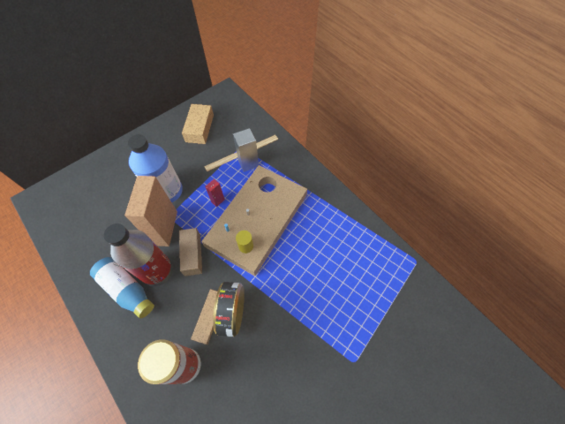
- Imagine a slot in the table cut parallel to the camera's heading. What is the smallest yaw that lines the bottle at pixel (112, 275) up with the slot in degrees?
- Approximately 50°.
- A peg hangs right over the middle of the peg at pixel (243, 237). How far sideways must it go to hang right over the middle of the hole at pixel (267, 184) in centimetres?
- Approximately 14 centimetres.
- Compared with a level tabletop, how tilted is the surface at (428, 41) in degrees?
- Approximately 90°.
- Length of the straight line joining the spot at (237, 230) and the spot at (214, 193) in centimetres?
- Approximately 9 centimetres.
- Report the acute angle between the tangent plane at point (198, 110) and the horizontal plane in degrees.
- Approximately 0°.
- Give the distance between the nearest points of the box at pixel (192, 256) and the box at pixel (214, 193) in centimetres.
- Approximately 7 centimetres.
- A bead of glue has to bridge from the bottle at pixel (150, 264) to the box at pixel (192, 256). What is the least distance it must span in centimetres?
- Approximately 2 centimetres.
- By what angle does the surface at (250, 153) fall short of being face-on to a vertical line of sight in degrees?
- Approximately 90°.
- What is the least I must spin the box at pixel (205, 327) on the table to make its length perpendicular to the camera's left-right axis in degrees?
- Approximately 16°.
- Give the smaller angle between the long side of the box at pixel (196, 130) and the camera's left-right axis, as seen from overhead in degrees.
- Approximately 83°.
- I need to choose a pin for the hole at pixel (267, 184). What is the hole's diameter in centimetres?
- Approximately 4 centimetres.
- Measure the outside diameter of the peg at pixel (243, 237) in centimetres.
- Approximately 3 centimetres.
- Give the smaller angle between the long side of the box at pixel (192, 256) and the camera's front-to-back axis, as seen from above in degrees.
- Approximately 9°.
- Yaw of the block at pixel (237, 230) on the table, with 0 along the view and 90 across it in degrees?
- Approximately 31°.
